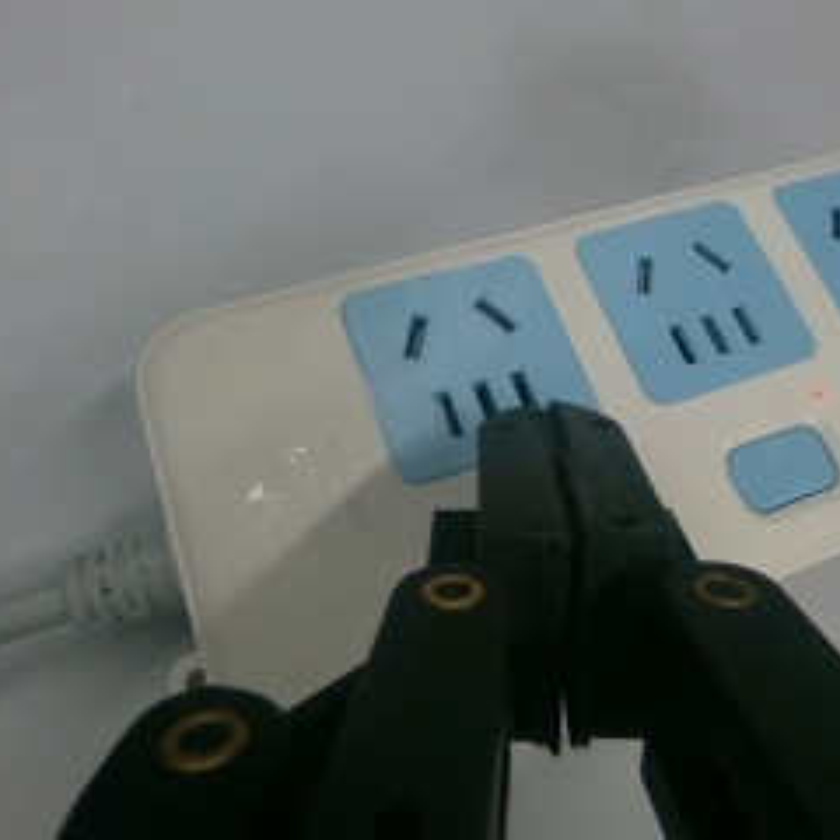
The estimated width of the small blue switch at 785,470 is 12 mm.
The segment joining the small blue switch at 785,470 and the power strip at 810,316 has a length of 30 mm.
